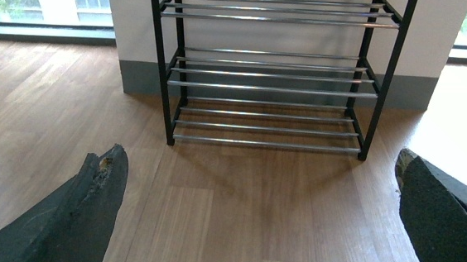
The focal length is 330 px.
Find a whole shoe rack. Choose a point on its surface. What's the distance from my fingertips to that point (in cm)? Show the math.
Where the fingertips would meet: pixel (257, 156), depth ≈ 10.2 cm
Whole shoe rack: pixel (226, 117), depth ≈ 95.8 cm
Forward = object depth − fingertip depth = 95.8 − 10.2 = 85.6 cm
Right of the fingertips ≈ -1.6 cm
Down from the fingertips ≈ 6.7 cm
Distance = √(forward² + right² + down²) = √(85.6² + (-1.6)² + 6.7²) = 85.9 cm
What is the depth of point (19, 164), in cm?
78.5
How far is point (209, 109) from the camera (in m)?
0.980
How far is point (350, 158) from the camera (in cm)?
81.8
